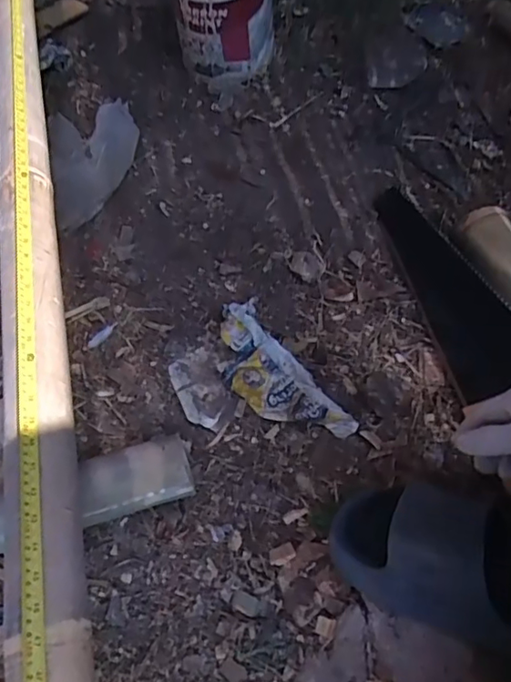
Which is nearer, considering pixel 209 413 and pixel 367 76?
pixel 209 413

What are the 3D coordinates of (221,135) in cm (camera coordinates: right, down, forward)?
(-5.9, -35.7, 99.2)

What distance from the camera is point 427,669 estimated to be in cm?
55.2

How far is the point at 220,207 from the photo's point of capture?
92.4 centimetres

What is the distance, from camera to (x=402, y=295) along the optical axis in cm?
81.8

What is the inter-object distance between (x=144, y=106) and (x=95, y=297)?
43.8 cm

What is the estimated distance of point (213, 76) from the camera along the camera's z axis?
1.058 metres

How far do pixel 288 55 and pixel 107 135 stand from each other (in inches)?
15.87

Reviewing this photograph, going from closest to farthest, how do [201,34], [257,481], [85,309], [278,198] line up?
[257,481]
[85,309]
[278,198]
[201,34]

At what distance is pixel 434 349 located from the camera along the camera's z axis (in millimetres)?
773

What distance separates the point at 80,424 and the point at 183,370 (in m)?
0.149

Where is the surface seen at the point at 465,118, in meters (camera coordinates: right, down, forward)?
(0.363, -0.386, 1.008)

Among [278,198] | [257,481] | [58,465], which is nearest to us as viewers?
[58,465]

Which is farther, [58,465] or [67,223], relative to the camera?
[67,223]

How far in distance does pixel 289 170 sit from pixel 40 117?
408mm

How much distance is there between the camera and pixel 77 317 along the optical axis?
79.7 cm

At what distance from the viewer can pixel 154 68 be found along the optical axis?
3.696 feet

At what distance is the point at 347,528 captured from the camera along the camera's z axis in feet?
1.872

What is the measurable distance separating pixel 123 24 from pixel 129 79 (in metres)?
0.190

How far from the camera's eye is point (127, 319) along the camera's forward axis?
0.797 metres

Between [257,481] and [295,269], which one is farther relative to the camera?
[295,269]

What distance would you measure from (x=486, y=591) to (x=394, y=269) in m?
0.470

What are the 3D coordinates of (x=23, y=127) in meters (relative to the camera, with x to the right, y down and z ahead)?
(-0.345, -0.316, 0.838)
